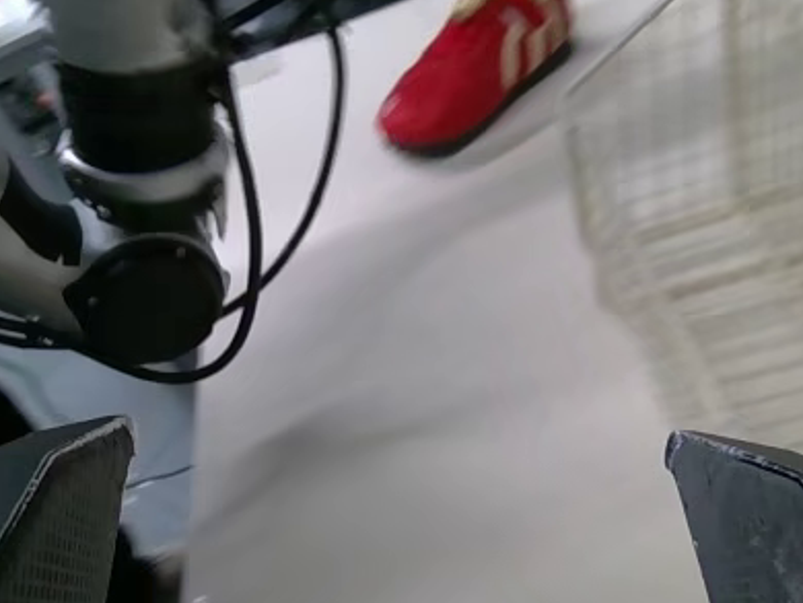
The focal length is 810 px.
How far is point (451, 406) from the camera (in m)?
0.355
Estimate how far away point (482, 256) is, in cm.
41.4
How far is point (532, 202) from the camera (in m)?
0.428
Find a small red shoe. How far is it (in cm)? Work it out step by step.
Position in the image: (507, 33)
Edges: (448, 21), (516, 99)
Size in pixels = sqrt((516 - 448)^2 + (99 - 21)^2) = 103 px
True size ≈ 6.4 cm
Distance = focal length * true size / size in pixels = 810 * 6.4 / 103 = 50.3 cm
